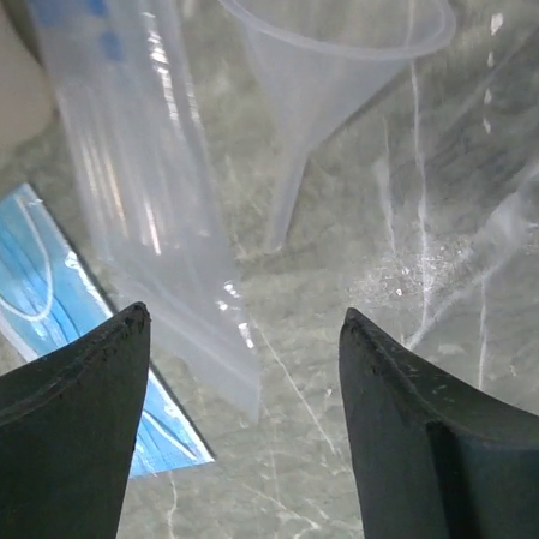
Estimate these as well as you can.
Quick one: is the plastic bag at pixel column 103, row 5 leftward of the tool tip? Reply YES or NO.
YES

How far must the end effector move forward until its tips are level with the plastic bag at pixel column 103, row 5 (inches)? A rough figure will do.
4

